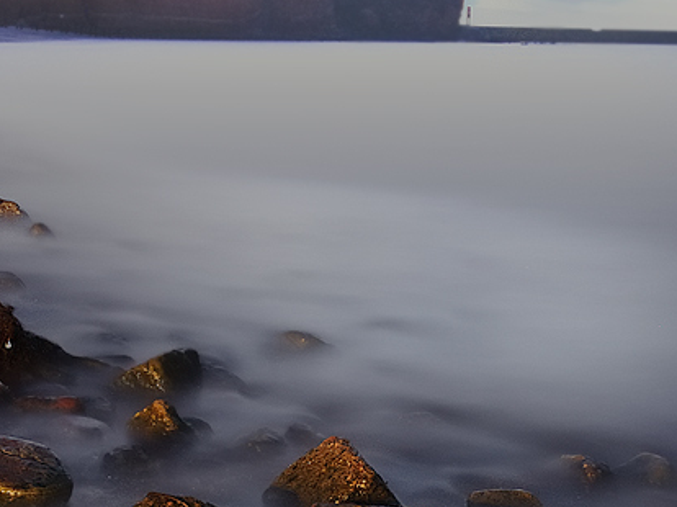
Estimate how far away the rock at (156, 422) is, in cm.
498.4
